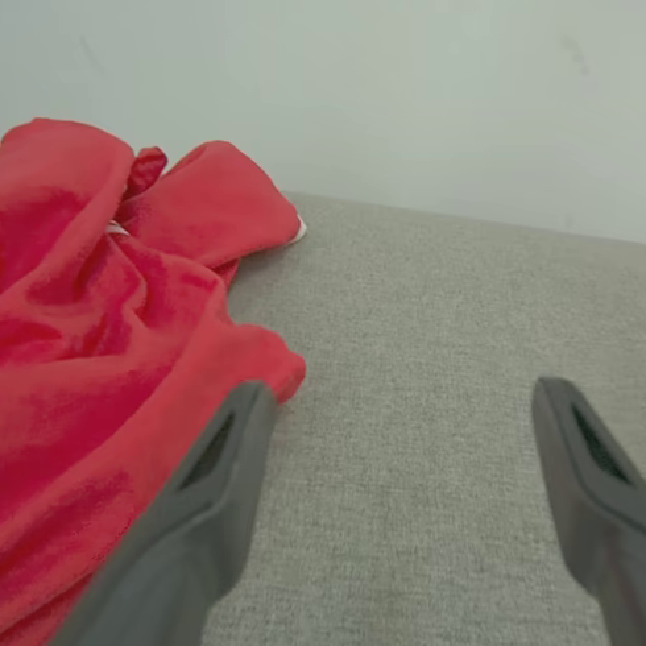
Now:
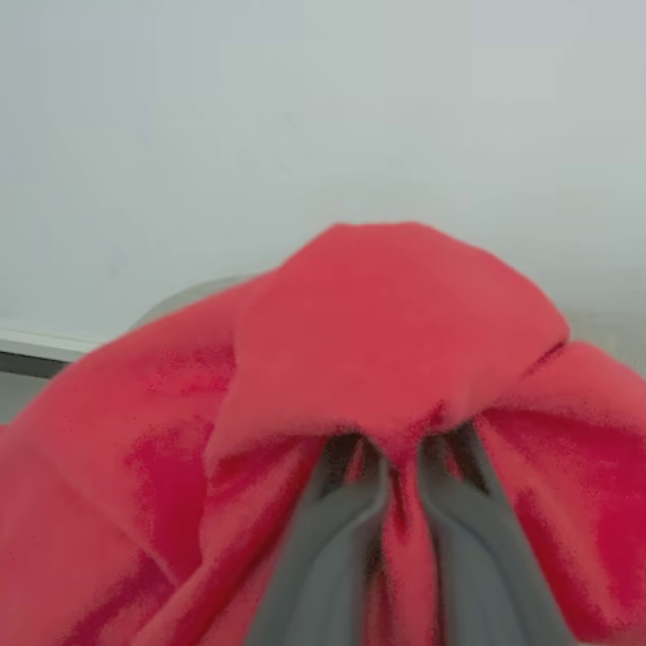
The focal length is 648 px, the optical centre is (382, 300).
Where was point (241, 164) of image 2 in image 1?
[25, 78]
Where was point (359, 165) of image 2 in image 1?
[138, 80]
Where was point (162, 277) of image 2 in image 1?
out of view
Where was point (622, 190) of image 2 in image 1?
[379, 107]
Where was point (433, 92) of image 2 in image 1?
[200, 7]
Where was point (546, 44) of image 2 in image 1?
out of view
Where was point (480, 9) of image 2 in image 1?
out of view
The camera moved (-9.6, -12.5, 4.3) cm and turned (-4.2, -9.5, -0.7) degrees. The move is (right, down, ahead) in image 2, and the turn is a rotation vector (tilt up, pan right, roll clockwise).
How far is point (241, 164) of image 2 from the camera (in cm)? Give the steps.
Match in image 1: (25, 78)
Lens distortion: small
Corrected for the turn = (25, 78) rotated by (4.2, 9.5, 0.7) degrees = (150, 38)
Shift in y = 38 - 164 = -126 px
Pixels from centre = 38 - 300 = -262 px
Depth = (focal length * move down - pixels from centre * move ahead) / shift = (648 * (-12.5) - (-262) * 4.3) / (-126) = (-8100 - (-1126.6)) / (-126) = -6973.4 / (-126) = 55.3 cm
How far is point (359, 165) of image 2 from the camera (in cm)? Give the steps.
Match in image 1: (138, 80)
Lens distortion: small
Corrected for the turn = (138, 80) rotated by (4.2, 9.5, 0.7) degrees = (252, 35)
Shift in y = 35 - 165 = -130 px
Pixels from centre = 35 - 300 = -265 px
Depth = (focal length * move down - pixels from centre * move ahead) / shift = (648 * (-12.5) - (-265) * 4.3) / (-130) = (-8100 - (-1139.5)) / (-130) = -6960.5 / (-130) = 53.5 cm
